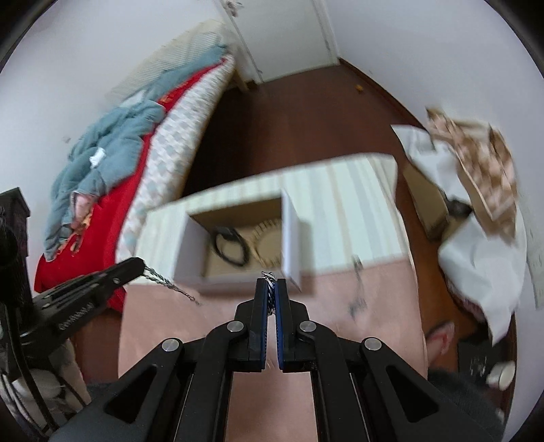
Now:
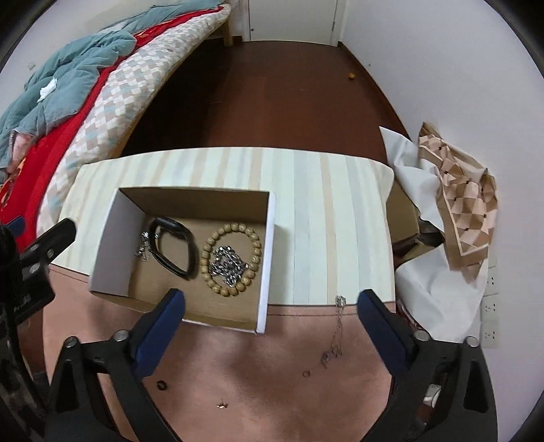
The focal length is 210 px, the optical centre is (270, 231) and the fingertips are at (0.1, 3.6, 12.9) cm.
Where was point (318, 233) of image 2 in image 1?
[332, 218]
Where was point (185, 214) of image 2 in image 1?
[235, 224]
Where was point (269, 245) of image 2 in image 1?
[287, 227]
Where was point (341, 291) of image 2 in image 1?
[355, 252]
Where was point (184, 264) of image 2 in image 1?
[241, 257]
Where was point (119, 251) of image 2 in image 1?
[192, 258]
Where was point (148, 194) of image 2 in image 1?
[209, 216]
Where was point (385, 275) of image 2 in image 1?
[392, 234]
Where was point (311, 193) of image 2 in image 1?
[323, 191]
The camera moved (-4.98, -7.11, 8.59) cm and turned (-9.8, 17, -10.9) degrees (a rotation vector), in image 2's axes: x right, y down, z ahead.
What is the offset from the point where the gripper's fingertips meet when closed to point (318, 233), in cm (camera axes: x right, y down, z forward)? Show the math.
In image 1: (332, 218)
Lens distortion: small
With the camera's turn undone = (332, 218) rotated by (9.8, -17, 10.9) degrees = (273, 189)
Shift in x = 273 − 318 = -45 px
Pixels from centre = 273 − 270 = 3 px
Depth = (focal length × move right − pixels from centre × move ahead) / shift = (210 × (-4.98) − 3 × 8.59) / (-45) = (-1045.8 − 25.77) / (-45) = -1071.57 / (-45) = 23.8 cm
Right of the camera = (x − centre x) × depth / focal length = (318 − 270) × 23.8 / 210 = 5.4 cm
Down from the camera = (y − centre y) × depth / focal length = (233 − 231) × 23.8 / 210 = 0.2 cm
From the fingertips = (right, down, depth) − fingertips = (5.4, 0.2, 23.8) − (0.1, 3.6, 12.9) = (5.3, -3.4, 10.9) cm
Between the fingers? no
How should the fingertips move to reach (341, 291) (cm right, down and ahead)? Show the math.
In image 1: (355, 252)
Lens distortion: small
With the camera's turn undone = (355, 252) rotated by (9.8, -17, 10.9) degrees = (287, 225)
Shift in y = 225 − 291 = -66 px
Pixels from centre = 225 − 231 = -6 px
Depth = (focal length × move down − pixels from centre × move ahead) / shift = (210 × (-7.11) − (-6) × 8.59) / (-66) = (-1493.1 − (-51.54)) / (-66) = -1441.56 / (-66) = 21.8 cm
Right of the camera ≈ 7.9 cm
Down from the camera ≈ 6.8 cm
From the fingertips = (right, down, depth) − fingertips = (7.9, 6.8, 21.8) − (0.1, 3.6, 12.9) = (7.8, 3.2, 8.9) cm
Between the fingers? no
